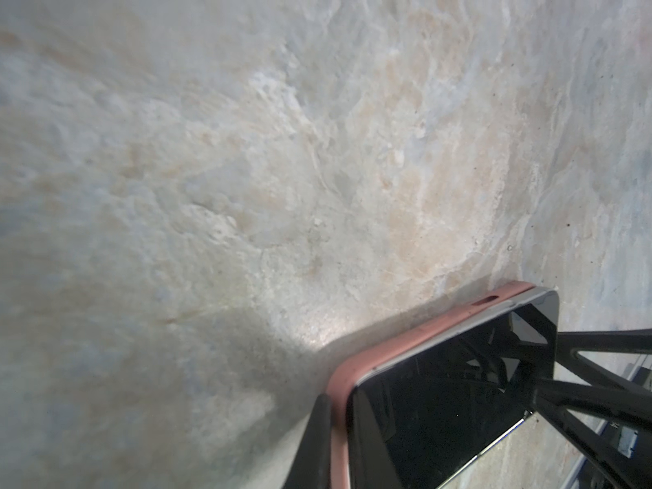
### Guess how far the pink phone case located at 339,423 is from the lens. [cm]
Roughly 8.9 cm.

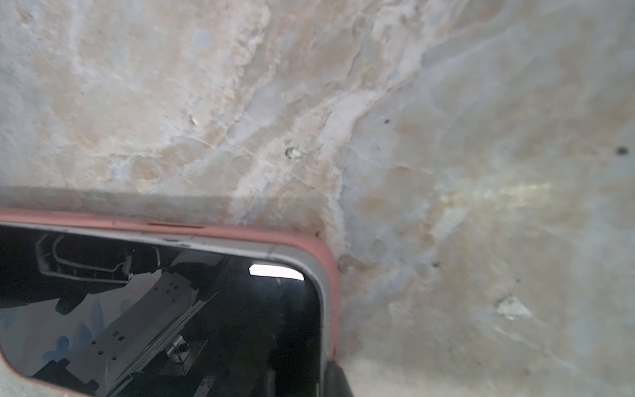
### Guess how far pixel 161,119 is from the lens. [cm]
Roughly 11.5 cm.

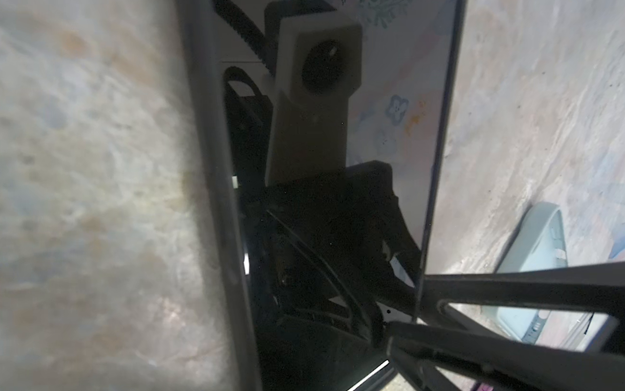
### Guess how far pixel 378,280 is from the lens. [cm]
Roughly 10.7 cm.

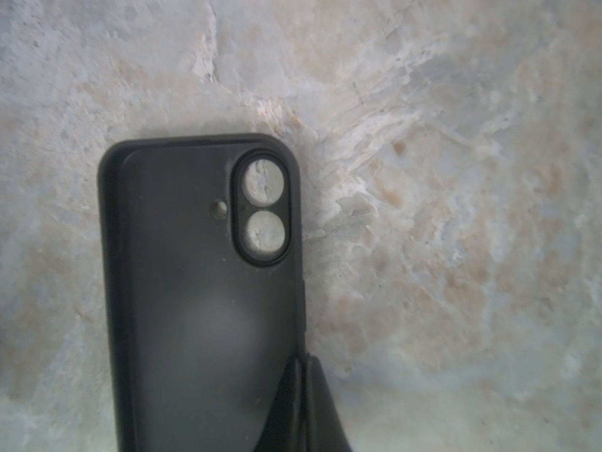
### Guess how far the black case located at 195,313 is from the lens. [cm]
Roughly 10.3 cm.

